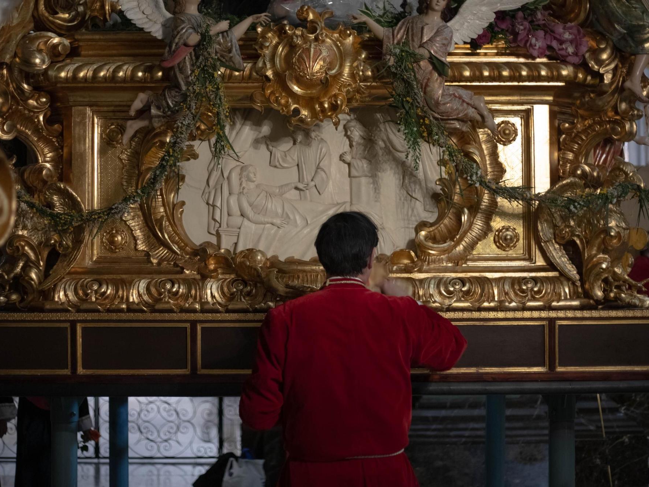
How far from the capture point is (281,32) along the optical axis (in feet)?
26.4

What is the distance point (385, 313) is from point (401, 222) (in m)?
3.07

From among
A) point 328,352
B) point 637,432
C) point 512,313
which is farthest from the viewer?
point 637,432

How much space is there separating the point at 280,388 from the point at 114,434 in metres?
5.56

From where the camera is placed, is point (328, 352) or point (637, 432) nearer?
point (328, 352)

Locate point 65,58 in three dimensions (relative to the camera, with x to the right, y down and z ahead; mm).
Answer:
(-1378, -986, 8576)

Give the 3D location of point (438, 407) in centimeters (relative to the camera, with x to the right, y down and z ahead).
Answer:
(99, 142, 1396)

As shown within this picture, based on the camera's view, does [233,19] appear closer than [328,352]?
No

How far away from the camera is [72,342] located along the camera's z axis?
8.05 meters

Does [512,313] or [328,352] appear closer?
[328,352]

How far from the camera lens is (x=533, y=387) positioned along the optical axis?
7841mm

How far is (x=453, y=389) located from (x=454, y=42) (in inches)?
67.6

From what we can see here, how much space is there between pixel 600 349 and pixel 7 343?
9.72 feet

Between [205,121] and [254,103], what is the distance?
0.27 metres

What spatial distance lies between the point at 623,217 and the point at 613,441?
5380 mm

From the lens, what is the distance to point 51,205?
840cm

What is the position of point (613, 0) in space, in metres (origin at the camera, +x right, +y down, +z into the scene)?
(1.47, -1.24, 8.24)

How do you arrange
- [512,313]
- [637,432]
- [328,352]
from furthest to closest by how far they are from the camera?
[637,432] > [512,313] > [328,352]

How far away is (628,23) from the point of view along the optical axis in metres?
8.18

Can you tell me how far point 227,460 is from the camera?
1155 cm

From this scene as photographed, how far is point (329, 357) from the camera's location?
5.41 metres

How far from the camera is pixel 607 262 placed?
8.03 meters

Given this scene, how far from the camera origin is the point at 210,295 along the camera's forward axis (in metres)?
8.16
